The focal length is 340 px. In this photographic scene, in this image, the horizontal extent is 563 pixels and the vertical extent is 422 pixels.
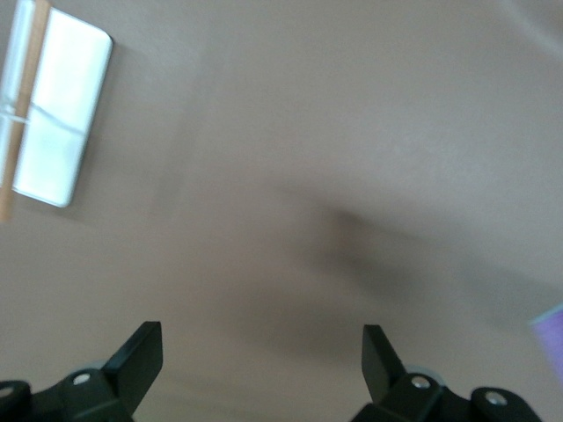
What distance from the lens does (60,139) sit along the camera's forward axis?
0.449 metres

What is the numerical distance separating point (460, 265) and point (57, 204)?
61.6cm

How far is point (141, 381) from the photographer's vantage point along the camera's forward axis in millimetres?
130

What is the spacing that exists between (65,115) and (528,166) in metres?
0.665

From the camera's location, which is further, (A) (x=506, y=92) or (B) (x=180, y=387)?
(B) (x=180, y=387)

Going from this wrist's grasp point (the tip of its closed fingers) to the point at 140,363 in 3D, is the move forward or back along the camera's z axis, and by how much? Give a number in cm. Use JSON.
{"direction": "back", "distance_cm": 3.6}

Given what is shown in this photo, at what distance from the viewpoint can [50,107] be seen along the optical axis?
0.439 meters

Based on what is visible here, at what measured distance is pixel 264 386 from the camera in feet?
1.922

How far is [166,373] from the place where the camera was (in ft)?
1.851

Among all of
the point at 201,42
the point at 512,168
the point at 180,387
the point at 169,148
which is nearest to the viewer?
the point at 201,42

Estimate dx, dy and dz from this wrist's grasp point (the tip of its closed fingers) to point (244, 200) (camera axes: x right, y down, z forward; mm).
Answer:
(-48, -82, 333)

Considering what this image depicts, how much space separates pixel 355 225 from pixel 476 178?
19.6cm

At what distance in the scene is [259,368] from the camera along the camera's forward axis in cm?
57.6

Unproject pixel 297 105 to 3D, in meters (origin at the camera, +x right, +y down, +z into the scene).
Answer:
(0.019, -0.150, 0.468)

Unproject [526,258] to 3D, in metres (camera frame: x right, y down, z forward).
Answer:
(0.400, 0.073, 0.558)

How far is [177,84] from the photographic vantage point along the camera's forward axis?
0.448m

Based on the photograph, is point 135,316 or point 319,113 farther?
point 135,316

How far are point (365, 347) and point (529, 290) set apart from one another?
0.581m

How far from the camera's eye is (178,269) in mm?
518

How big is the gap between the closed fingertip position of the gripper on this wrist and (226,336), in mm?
422

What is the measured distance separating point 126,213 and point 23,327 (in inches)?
9.91

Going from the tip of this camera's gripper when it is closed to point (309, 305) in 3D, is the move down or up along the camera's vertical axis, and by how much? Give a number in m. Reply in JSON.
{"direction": "down", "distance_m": 0.085}

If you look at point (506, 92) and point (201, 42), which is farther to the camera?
point (506, 92)

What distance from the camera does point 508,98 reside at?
48.5cm

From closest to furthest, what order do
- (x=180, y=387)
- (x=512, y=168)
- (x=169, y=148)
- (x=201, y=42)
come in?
1. (x=201, y=42)
2. (x=169, y=148)
3. (x=512, y=168)
4. (x=180, y=387)

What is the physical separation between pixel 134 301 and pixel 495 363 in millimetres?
636

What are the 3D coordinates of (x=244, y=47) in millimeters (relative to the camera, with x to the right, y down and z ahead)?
(-52, -218, 443)
